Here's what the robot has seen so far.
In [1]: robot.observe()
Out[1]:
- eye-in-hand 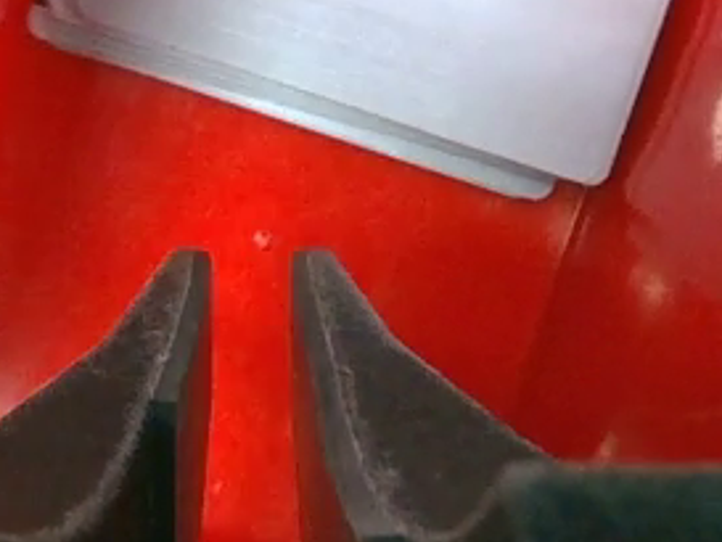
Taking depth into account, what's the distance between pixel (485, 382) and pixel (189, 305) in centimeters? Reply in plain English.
8.8 cm or so.
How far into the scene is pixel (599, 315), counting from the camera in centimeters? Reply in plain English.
About 18.2 cm from the camera.
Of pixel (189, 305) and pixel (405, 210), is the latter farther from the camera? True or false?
True
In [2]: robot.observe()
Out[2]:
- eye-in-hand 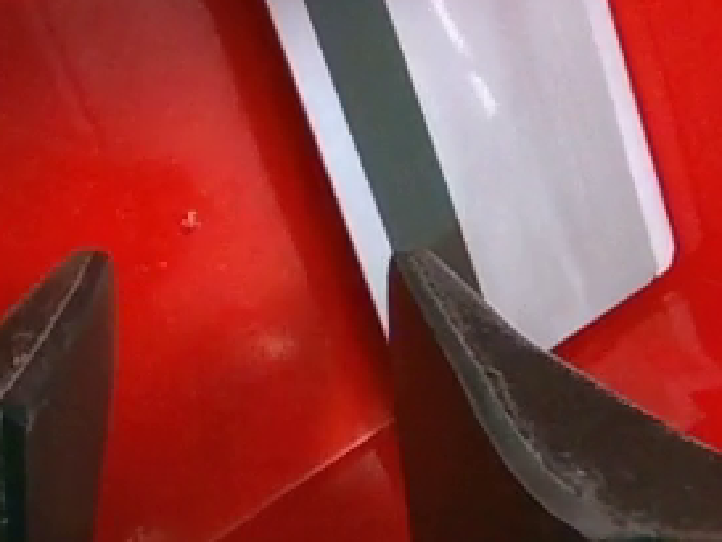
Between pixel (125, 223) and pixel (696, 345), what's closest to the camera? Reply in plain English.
Going with pixel (125, 223).
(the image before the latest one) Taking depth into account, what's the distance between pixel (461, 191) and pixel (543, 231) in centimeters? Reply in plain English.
1.6 cm
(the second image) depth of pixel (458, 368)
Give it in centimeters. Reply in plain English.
It's 10.5 cm away.
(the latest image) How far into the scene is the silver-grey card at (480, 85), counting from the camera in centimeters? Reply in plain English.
Roughly 18.5 cm.
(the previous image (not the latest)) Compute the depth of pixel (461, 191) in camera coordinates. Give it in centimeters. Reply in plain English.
Close to 18.9 cm.
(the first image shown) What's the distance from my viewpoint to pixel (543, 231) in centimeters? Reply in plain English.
It's roughly 19.4 cm from the lens.
